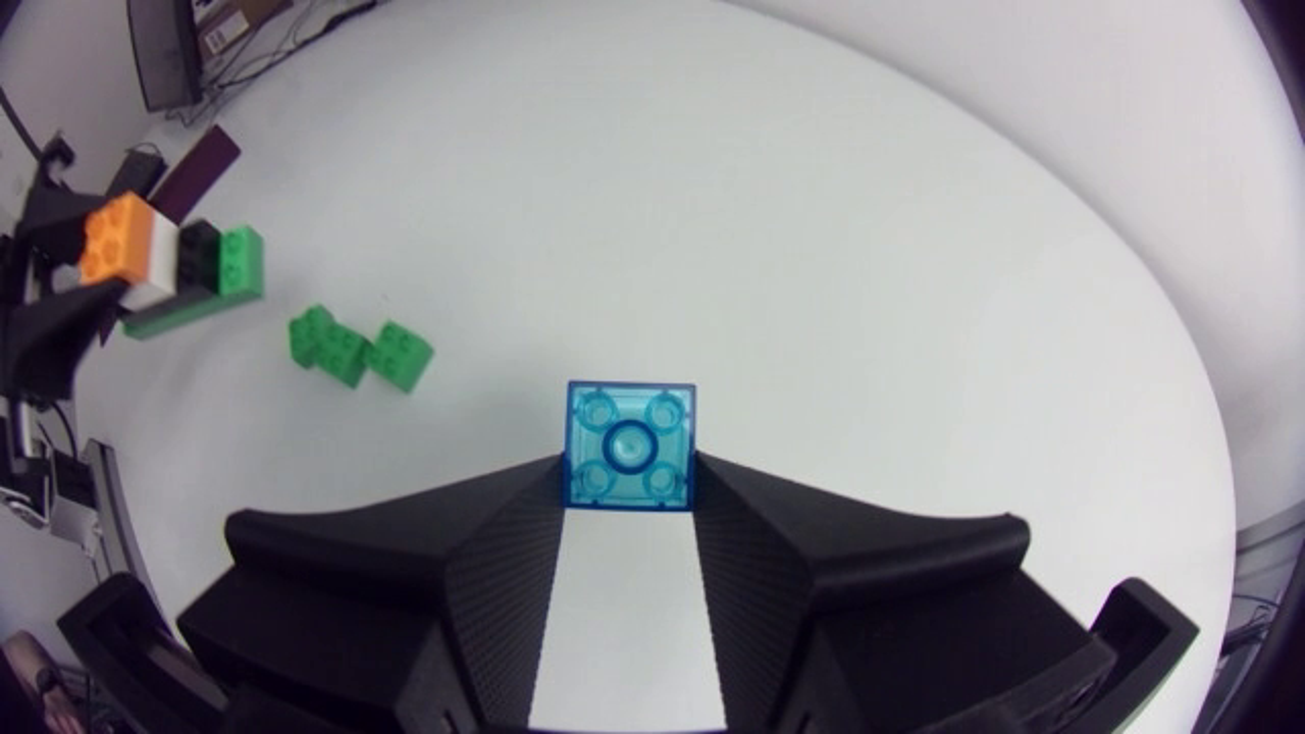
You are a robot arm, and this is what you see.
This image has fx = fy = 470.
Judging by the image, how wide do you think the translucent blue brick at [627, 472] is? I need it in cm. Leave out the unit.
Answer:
3.0
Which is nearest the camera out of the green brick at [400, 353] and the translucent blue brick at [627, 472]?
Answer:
translucent blue brick
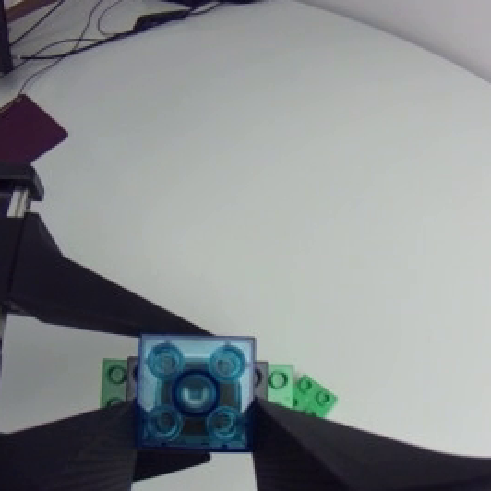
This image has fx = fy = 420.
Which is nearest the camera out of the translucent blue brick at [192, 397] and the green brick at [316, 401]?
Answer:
translucent blue brick
